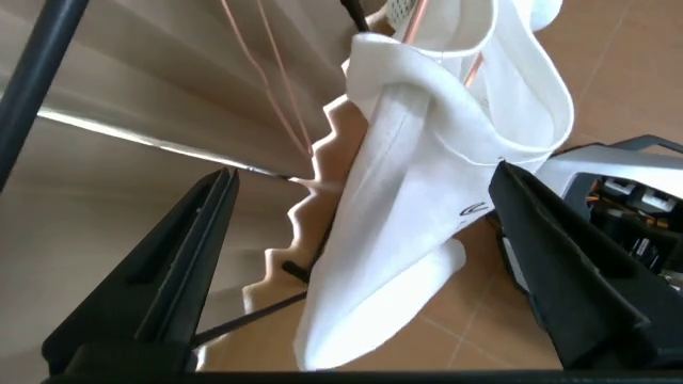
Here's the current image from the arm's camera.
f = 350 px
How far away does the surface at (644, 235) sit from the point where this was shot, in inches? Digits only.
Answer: 35.5
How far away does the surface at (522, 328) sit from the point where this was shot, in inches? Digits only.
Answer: 44.6
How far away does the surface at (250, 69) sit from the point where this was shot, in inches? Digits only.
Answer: 32.7
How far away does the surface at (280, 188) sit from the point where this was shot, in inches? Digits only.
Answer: 48.0
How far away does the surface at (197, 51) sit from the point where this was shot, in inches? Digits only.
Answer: 26.7
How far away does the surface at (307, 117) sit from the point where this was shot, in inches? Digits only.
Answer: 46.3
